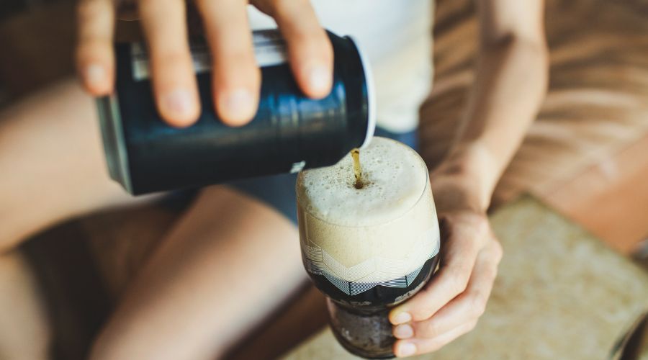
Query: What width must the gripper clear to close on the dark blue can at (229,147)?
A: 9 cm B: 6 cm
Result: B
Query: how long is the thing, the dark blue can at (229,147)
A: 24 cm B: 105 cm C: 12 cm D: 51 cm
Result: C
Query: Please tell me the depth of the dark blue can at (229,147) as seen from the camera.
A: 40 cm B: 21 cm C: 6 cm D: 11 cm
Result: A
